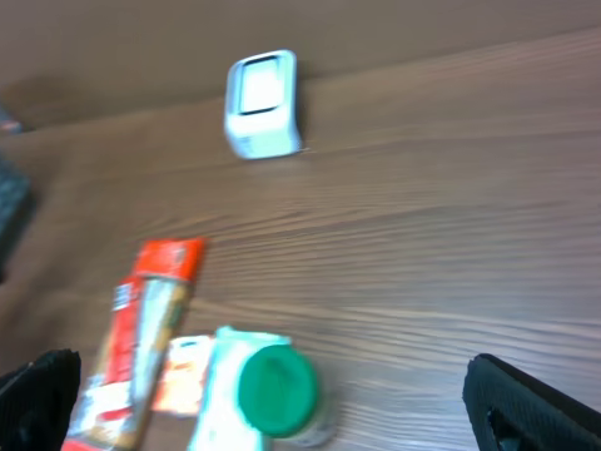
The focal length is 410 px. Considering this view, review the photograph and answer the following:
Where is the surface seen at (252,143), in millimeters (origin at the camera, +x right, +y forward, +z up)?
(-66, 547, 111)

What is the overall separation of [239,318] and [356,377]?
14.2cm

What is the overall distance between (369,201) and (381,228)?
41 mm

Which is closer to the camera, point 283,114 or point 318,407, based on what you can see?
point 318,407

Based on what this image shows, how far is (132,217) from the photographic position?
23.57 inches

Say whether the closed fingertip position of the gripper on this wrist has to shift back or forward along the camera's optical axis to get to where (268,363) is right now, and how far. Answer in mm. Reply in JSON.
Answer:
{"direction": "forward", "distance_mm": 226}

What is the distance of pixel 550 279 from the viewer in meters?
0.37

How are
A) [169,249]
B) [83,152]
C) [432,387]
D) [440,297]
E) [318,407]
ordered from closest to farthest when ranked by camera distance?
[318,407] < [432,387] < [440,297] < [169,249] < [83,152]

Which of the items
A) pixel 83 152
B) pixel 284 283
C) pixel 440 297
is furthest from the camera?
pixel 83 152

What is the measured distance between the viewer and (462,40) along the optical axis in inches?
21.51

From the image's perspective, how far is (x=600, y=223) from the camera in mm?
382

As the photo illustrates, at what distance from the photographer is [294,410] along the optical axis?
11.61 inches

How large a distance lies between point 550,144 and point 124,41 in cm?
63.0

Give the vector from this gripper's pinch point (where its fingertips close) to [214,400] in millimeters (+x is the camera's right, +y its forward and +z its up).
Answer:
(-74, 283, -130)

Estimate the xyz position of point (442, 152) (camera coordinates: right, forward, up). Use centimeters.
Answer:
(16.3, 48.0, 8.5)

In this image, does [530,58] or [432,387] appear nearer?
[432,387]

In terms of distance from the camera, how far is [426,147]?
492 mm

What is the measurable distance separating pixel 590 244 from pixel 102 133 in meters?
0.78

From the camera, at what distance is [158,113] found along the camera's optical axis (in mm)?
736

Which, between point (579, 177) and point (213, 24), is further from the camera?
point (213, 24)

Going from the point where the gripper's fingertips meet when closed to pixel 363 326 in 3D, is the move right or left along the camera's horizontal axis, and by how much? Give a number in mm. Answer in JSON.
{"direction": "right", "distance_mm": 67}

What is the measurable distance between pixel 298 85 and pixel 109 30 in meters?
0.32

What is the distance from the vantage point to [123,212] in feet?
2.00

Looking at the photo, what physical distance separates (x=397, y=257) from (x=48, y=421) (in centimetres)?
37.7

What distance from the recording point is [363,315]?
0.41m

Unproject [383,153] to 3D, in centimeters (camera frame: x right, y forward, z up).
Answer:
(10.2, 50.7, 8.9)

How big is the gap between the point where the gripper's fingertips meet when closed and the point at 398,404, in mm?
298
